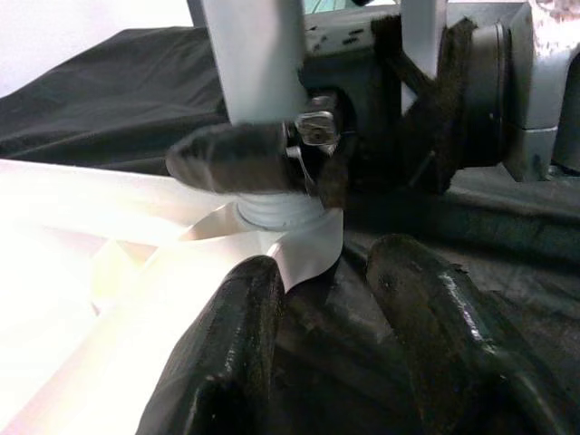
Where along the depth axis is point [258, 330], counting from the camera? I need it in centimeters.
6.9 centimeters
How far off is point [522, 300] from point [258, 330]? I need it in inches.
6.4 inches
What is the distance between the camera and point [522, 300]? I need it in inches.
7.1 inches
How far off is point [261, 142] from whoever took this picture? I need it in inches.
4.8 inches
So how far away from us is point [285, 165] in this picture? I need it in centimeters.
11.9 centimeters
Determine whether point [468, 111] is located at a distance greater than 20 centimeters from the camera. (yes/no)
no
